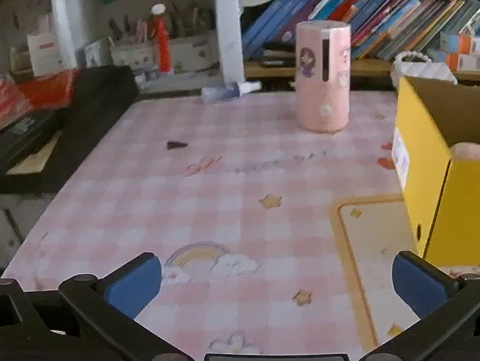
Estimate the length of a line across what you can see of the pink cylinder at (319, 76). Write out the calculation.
Actual size ≈ 8.0 cm
Opposite edges: (296, 76), (349, 76)
Size in pixels = 349 − 296 = 53 px
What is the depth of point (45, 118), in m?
0.527
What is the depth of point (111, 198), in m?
0.430
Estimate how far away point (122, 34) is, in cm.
85.3
